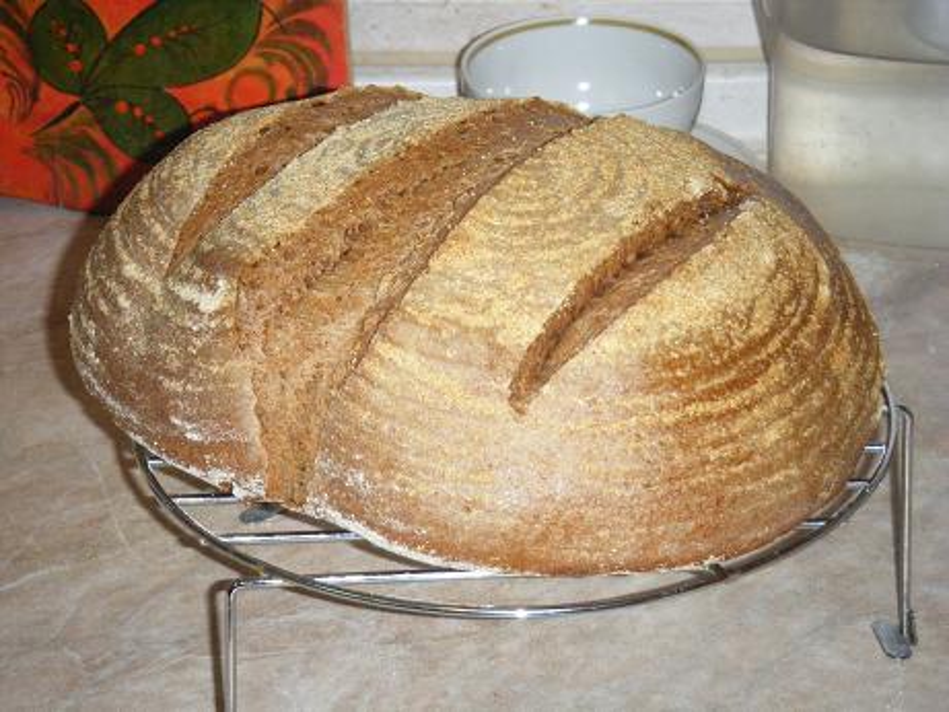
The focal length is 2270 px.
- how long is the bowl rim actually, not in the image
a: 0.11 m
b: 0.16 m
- a
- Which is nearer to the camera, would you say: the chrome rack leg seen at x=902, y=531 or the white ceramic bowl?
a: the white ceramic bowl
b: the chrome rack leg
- b
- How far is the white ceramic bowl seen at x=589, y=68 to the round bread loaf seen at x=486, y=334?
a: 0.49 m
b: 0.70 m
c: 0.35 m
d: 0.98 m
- c
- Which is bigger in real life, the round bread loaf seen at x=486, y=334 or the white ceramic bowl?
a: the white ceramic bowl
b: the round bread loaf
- b
